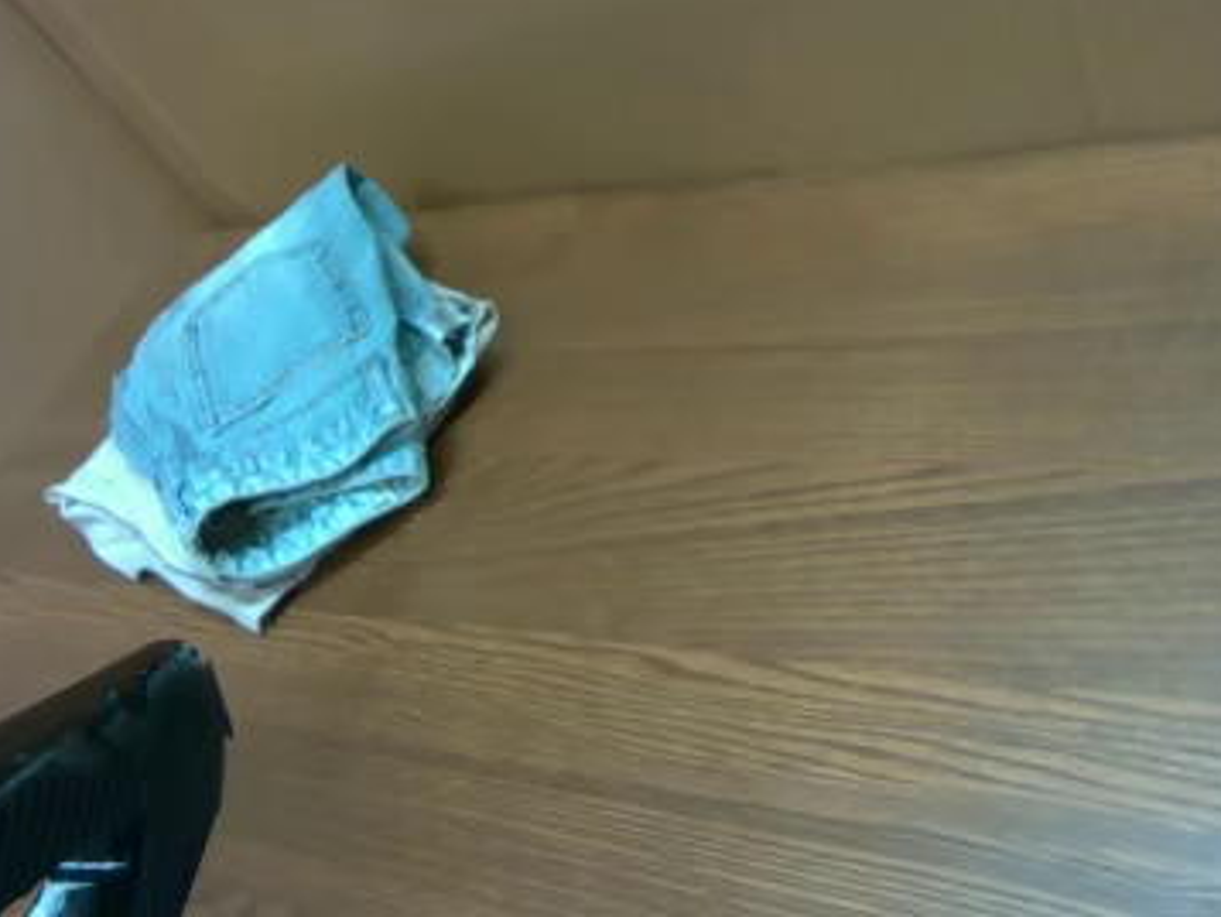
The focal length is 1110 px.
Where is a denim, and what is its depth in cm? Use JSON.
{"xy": [282, 391], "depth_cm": 76.7}
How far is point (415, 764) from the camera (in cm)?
61.5
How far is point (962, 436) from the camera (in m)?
0.628
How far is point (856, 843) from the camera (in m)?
0.503
